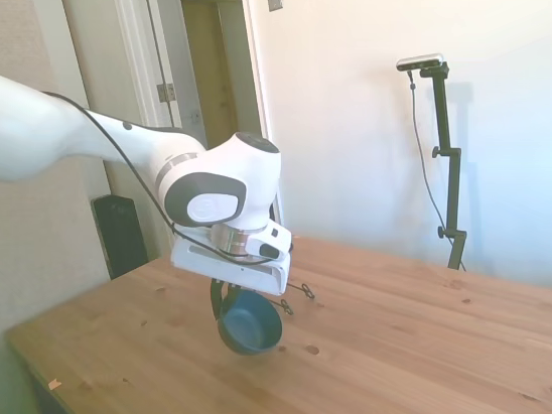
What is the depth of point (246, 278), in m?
0.650
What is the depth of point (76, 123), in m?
0.473
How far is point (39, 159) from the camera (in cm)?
40.8
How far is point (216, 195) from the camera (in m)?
0.520
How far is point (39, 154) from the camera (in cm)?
40.3
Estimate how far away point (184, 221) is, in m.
0.520
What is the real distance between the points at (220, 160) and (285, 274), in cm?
22.0
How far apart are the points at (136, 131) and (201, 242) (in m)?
0.199
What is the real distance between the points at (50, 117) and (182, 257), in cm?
31.7
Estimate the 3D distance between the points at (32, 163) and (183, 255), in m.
0.297
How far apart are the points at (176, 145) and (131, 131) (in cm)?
6.4
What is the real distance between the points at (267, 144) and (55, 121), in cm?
26.2
